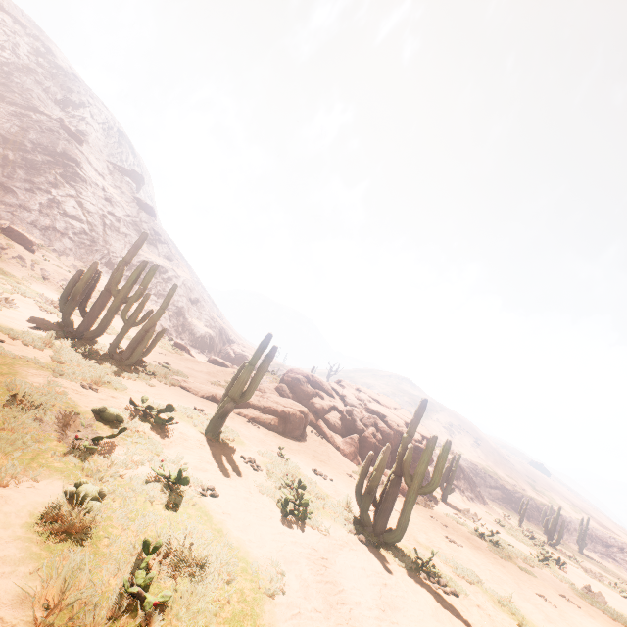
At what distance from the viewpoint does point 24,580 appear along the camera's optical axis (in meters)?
2.71

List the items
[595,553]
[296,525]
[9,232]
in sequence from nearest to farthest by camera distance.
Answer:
[296,525], [9,232], [595,553]

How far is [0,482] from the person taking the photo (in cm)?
360

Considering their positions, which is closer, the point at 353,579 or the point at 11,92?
the point at 353,579

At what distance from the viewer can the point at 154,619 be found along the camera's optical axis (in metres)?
2.91

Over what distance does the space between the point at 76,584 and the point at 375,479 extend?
6.79m

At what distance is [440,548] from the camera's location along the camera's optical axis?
10.2 m

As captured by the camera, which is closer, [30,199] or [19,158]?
[30,199]

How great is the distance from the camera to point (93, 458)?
5117 millimetres

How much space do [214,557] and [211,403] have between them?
10.6m

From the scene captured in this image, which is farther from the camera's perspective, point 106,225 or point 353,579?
point 106,225

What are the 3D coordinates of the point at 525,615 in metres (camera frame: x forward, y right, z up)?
(8.13, 5.50, -7.84)

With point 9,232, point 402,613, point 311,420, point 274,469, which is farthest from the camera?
point 9,232

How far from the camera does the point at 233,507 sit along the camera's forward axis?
233 inches

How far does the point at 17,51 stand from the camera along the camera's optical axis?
55.1m

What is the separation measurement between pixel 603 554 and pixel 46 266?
78650 millimetres

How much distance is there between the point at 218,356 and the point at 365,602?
4503 centimetres

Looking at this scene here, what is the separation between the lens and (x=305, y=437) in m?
17.0

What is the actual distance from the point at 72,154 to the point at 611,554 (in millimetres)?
99768

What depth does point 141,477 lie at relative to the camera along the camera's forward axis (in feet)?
17.2

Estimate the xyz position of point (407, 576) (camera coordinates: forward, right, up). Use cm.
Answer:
(686, 205, -575)

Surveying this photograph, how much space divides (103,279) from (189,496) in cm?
4007

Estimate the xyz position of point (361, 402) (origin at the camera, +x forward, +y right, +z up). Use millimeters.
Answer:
(22750, 3448, -6434)
